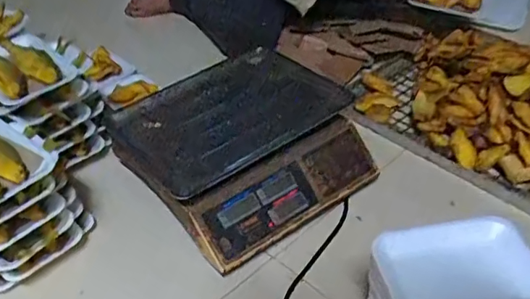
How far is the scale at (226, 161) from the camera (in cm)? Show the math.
Edges: (163, 202), (343, 87)
True span ≈ 34.9 cm
Span in the image = √((343 − 163)² + (202 − 87)²) = 214 px
Focal length ≈ 500 px
Distance from the camera = focal length × true span / span in the image = 500 × 34.9 / 214 = 81.5 cm
